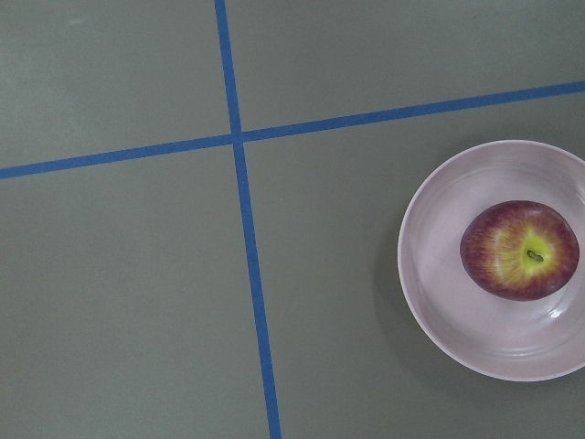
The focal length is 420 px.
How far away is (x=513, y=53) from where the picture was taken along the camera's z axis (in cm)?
39.2

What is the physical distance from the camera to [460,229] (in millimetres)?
375

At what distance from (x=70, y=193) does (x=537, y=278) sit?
1.330 ft

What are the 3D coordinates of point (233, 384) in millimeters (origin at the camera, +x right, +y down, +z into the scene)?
(-53, 146, 380)

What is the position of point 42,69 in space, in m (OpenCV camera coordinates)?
(-0.246, -0.150, 0.416)

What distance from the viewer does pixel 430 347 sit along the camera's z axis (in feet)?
1.224

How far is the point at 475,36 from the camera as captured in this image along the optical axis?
0.396 metres

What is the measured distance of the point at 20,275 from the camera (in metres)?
0.399

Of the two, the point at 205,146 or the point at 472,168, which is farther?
the point at 205,146

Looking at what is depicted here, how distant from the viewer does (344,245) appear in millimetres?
385

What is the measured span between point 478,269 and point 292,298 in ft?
0.519

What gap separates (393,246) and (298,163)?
4.55 inches

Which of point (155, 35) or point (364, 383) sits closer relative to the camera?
point (364, 383)

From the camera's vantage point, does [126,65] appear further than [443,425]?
Yes

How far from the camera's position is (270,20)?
1.340ft

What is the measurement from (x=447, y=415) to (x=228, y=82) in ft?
1.183

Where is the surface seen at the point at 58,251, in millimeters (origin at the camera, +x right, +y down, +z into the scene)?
(-220, 29, 399)

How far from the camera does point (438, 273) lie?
0.372m

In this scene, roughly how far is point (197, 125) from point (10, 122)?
0.611 ft

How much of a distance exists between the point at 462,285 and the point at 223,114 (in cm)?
26.8

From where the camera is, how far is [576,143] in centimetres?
38.2
